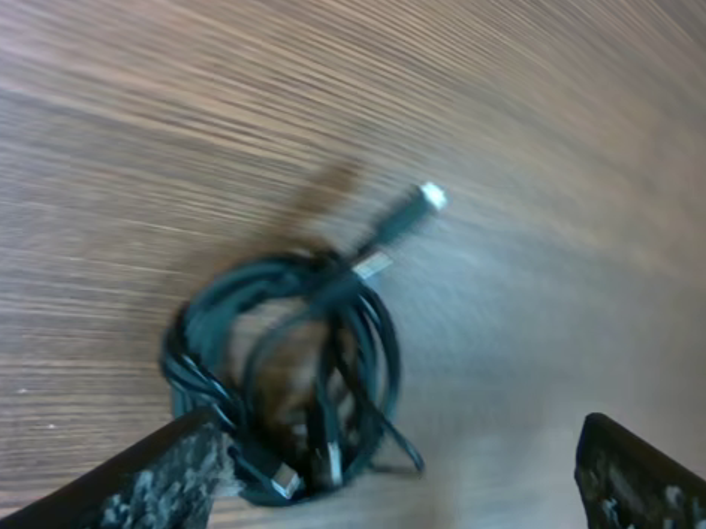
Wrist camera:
the silvery-tipped plug near (433, 195) horizontal offset from tool tip: 1 cm to the right.
Tool tip up/down in camera frame to the silvery-tipped plug near (433, 195): Up.
the silvery-tipped plug near (433, 195) ahead of fingertips along the tool axis: 11 cm.
